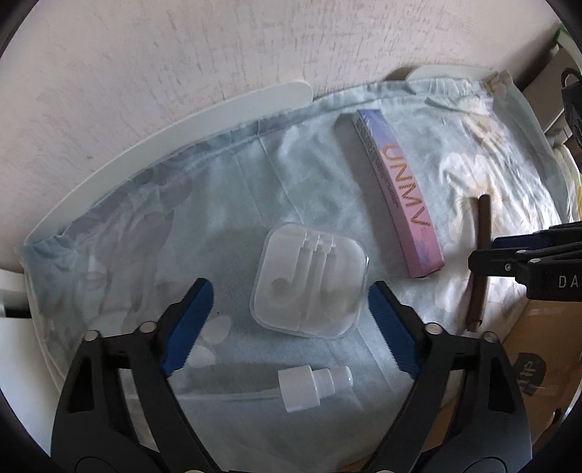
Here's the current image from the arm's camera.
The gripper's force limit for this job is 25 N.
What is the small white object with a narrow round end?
A small white plastic cap or connector
From where the camera stands, is the spot at pixel x=423, y=178 or the spot at pixel x=301, y=287 closer?
the spot at pixel x=301, y=287
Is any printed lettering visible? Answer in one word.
Yes
If I'm looking through this camera, how far away is the pink-purple box at x=398, y=204? No need to be exact.
13 centimeters
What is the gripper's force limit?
25 N
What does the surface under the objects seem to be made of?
Patterned fabric
